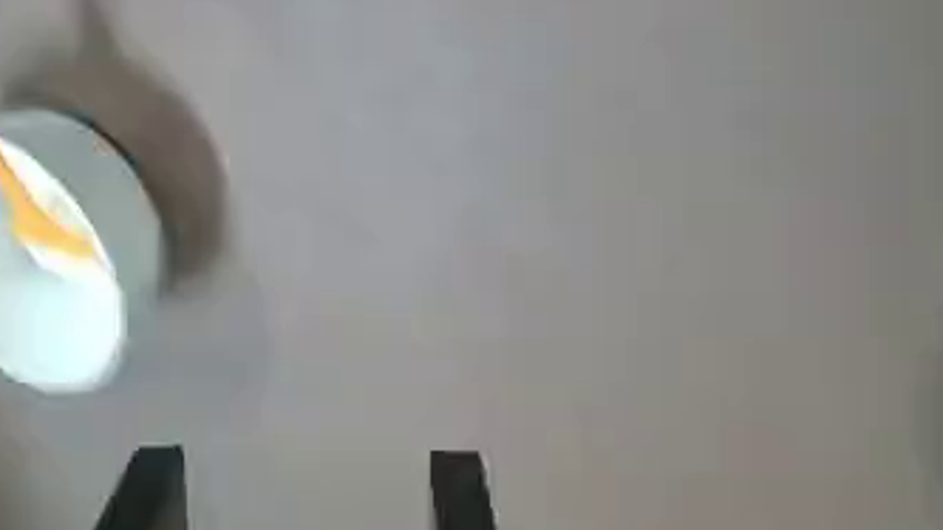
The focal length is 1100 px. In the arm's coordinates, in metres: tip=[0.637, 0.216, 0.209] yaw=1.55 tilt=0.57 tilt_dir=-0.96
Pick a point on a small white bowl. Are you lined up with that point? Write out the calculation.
Small white bowl: at (41, 316)
Going straight down, the gripper lands at: (662, 33)
Gap right in the picture ≈ -0.248 m
Gap up in the picture ≈ -0.162 m
Picture right, in the arm's axes = (cos(yaw), sin(yaw)) = (cos(1.55), sin(1.55)) = (0.021, 1.000)
Picture up, in the arm's axes = (-sin(yaw), cos(yaw)) = (-1.000, 0.021)
Move = gap right × picture right + gap up × picture up = -0.248 × (0.021, 1.000) + (-0.162) × (-1.000, 0.021) = (0.157, -0.251) m
Goal = tip + move = (0.637, 0.216) + (0.157, -0.251) = (0.794, -0.035) m
Distance to move = √(0.157² + (-0.251)²) = 0.296 m
Lined up (within 0.02 m)? 0.296 ≥ 0.02, so no
